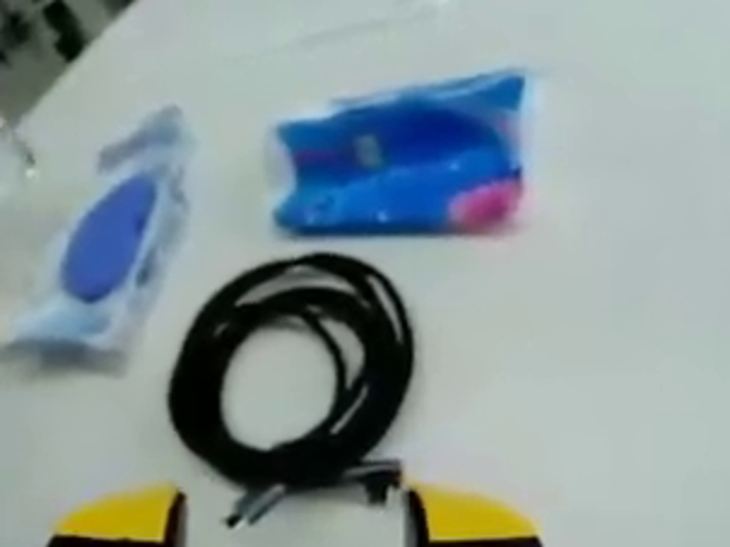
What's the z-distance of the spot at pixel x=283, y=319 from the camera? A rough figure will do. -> 23 centimeters.
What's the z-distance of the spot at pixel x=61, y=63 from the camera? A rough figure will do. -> 366 centimeters.
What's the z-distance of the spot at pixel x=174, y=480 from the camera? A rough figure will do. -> 20 centimeters.
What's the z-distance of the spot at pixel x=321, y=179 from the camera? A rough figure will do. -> 27 centimeters.
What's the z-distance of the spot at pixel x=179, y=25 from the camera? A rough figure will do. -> 62 centimeters.
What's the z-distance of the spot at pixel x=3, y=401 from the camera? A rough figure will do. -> 28 centimeters.
